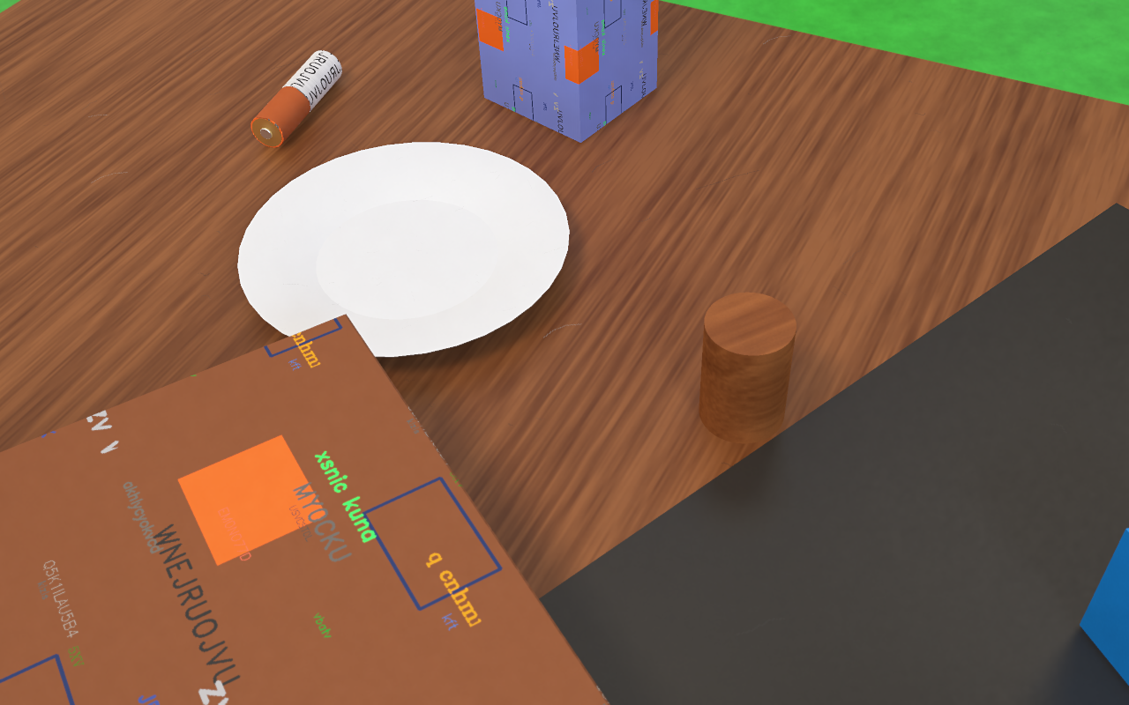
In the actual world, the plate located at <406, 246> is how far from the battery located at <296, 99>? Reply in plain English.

The vector from the plate located at <406, 246> to the battery located at <296, 99> has a length of 4.8 in.

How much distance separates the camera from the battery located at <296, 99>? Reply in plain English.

The camera depth at the battery located at <296, 99> is 24.4 in.

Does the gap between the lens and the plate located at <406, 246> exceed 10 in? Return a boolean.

True

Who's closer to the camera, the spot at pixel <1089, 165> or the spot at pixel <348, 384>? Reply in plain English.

Between the spot at pixel <1089, 165> and the spot at pixel <348, 384>, the one more in the foreground is the spot at pixel <348, 384>.

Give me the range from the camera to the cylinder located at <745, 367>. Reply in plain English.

The camera sees the cylinder located at <745, 367> at a depth of 17.2 in.

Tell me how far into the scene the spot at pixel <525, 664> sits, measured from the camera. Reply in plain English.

The distance from the camera to the spot at pixel <525, 664> is 13.5 in.

